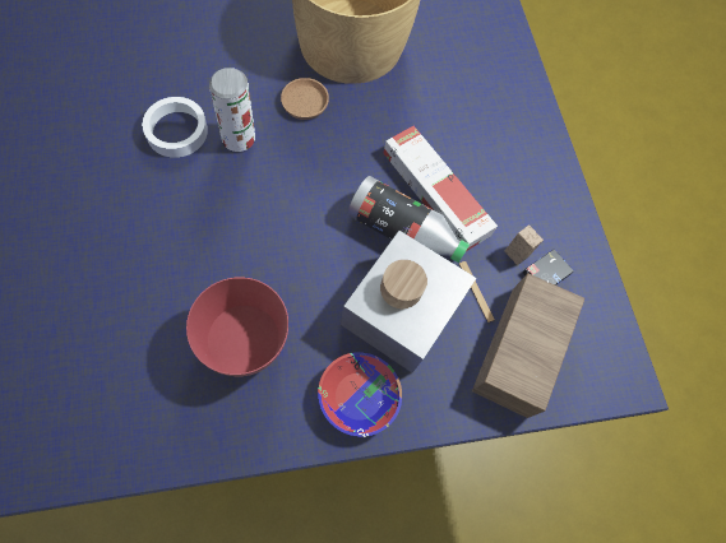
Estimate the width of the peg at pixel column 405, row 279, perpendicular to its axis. 5.5 centimetres.
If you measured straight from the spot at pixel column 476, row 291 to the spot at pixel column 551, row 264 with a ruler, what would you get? 11.5 centimetres.
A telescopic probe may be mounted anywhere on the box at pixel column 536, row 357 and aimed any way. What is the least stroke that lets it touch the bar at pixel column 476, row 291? 0.8 centimetres.
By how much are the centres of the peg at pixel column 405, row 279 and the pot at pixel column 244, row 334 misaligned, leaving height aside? 21.4 centimetres.
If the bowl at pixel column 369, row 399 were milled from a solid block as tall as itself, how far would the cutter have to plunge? 2.1 centimetres.
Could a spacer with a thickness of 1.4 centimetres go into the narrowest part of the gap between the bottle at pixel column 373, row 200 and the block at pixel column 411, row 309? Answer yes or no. No.
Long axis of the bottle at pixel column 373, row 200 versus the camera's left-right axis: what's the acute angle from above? 31°.
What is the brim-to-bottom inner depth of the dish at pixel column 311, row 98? 1.1 centimetres.
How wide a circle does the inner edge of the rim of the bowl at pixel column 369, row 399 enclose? 10.2 centimetres.
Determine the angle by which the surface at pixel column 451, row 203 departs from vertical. 90°.
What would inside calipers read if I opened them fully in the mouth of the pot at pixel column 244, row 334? 12.6 centimetres.
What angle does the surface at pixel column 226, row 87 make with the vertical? 89°.
